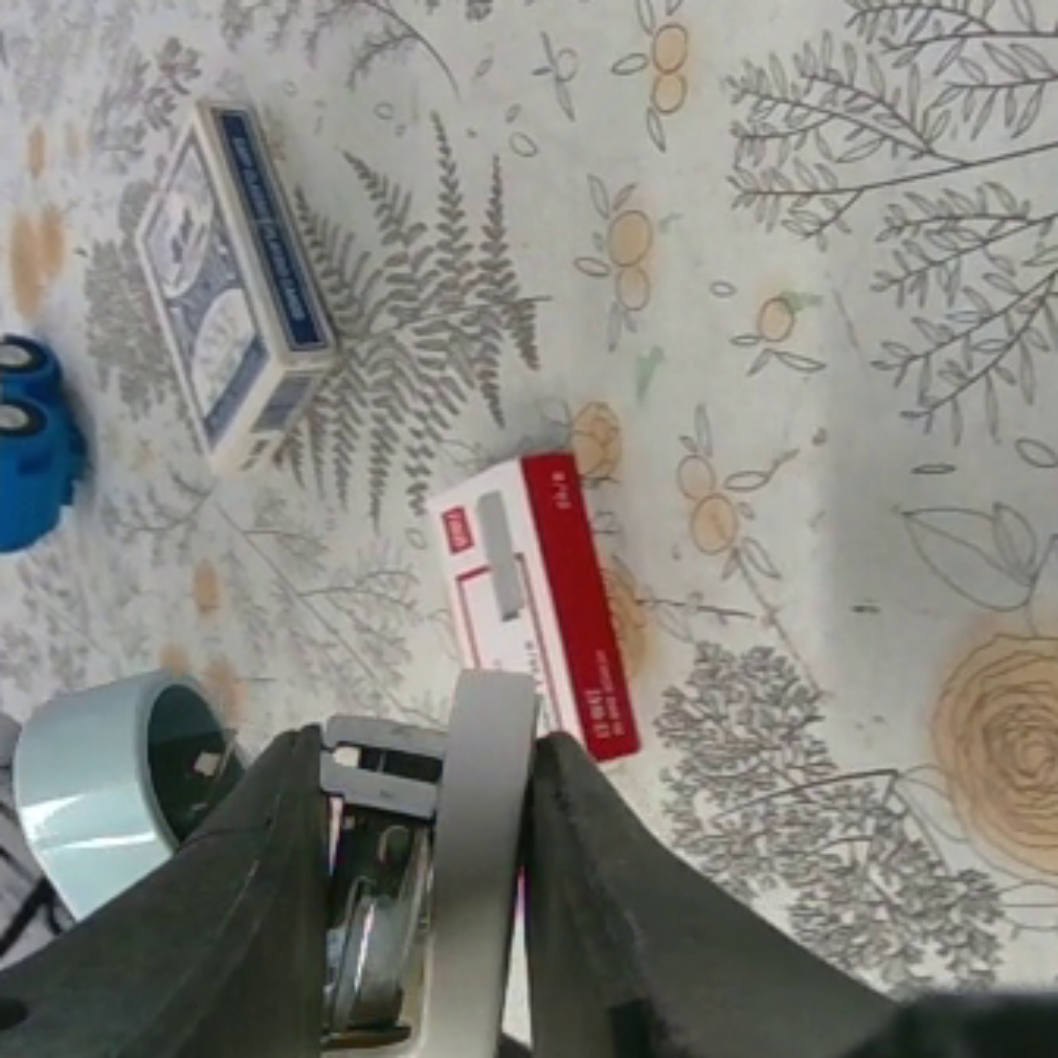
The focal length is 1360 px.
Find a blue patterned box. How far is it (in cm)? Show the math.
Position in the image: (233, 290)
Opposite edges: (179, 138), (283, 438)
Span in pixels = sqrt((283 - 179)^2 + (438 - 138)^2) = 318 px
Real span ≈ 9.4 cm
Distance = focal length * real span / span in pixels = 1360 * 9.4 / 318 = 40.2 cm
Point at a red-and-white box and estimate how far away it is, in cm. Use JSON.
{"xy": [519, 557], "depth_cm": 29.5}
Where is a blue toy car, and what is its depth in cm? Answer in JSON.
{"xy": [29, 453], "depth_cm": 53.4}
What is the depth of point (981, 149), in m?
0.208
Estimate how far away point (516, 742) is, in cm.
14.0
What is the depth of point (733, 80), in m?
0.247
